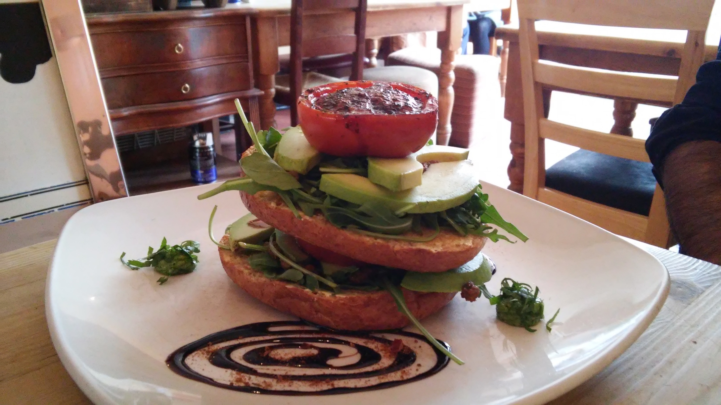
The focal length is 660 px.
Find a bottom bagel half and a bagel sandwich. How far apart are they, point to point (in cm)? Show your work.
Bottom bagel half: at (331, 302), depth ≈ 28.4 cm
Bagel sandwich: at (357, 232), depth ≈ 27.9 cm
Difference in the image plane ≈ 3.3 cm
Depth difference = 28.4 − 27.9 = 0.5 cm
Straight-line distance = √(difference in the image plane² + depth difference²) = √(3.3² + 0.5²) = 3.3 cm
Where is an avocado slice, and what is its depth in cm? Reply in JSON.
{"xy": [422, 196], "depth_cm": 28.0}
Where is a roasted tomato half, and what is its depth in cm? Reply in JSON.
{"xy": [367, 118], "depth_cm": 27.8}
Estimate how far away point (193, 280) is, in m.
0.323
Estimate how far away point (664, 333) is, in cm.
27.8
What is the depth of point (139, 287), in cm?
31.0
